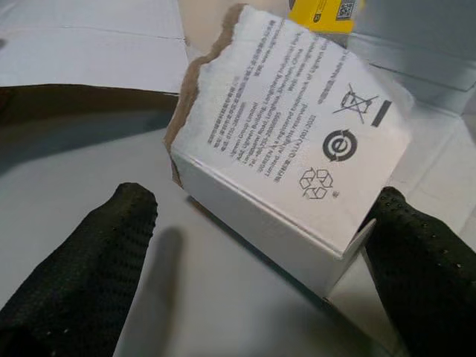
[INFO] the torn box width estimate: 6.1 cm.
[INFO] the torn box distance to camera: 7.7 cm.
